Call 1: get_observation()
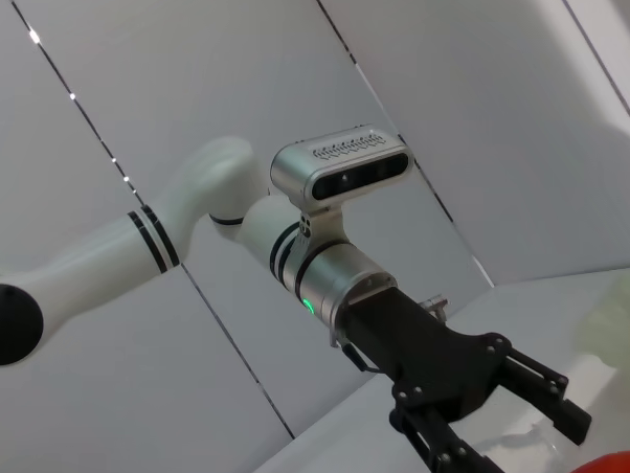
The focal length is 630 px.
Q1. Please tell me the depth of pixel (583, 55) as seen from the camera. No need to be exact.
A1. 67 cm

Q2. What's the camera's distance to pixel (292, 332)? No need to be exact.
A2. 98 cm

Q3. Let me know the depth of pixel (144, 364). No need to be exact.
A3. 91 cm

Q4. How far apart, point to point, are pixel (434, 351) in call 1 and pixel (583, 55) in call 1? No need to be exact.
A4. 43 cm

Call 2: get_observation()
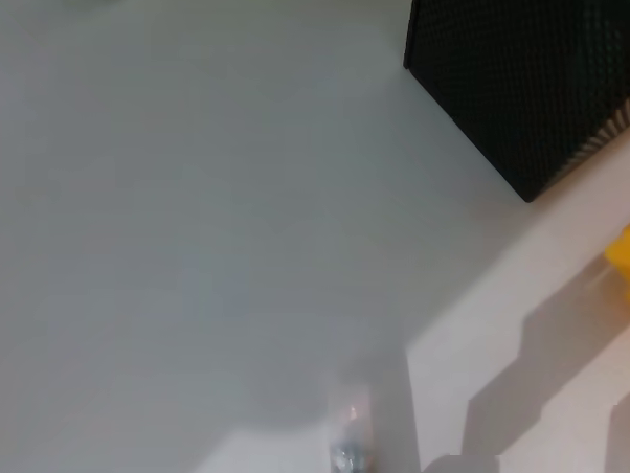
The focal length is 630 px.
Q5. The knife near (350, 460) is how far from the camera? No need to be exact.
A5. 21 cm

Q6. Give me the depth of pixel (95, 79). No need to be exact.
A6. 25 cm

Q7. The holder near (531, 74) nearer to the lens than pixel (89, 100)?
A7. yep

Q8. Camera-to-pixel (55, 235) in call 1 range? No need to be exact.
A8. 89 cm

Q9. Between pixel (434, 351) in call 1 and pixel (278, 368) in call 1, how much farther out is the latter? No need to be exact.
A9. 57 cm

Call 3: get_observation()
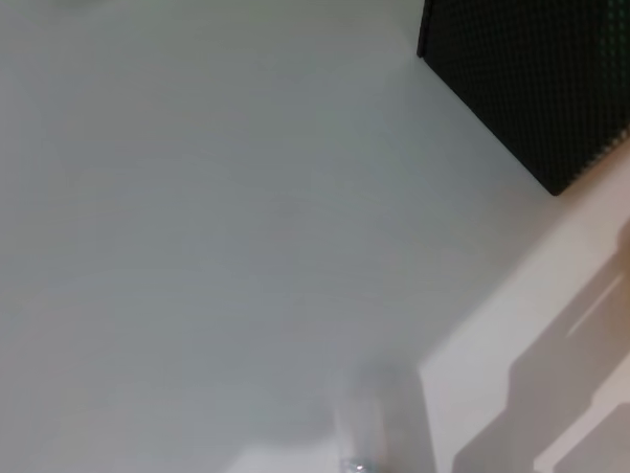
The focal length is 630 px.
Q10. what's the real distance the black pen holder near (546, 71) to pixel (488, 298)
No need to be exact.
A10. 7 cm

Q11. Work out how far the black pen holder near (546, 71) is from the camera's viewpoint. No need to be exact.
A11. 17 cm

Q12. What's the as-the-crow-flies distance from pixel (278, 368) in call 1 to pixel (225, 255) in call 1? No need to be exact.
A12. 19 cm

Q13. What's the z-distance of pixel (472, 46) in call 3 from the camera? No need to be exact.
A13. 19 cm

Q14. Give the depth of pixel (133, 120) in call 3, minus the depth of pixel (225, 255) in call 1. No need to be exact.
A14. -73 cm

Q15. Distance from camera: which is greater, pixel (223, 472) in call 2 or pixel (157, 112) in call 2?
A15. pixel (157, 112) in call 2

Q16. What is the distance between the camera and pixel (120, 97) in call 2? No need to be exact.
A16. 25 cm

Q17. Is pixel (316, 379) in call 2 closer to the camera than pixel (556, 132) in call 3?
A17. nope

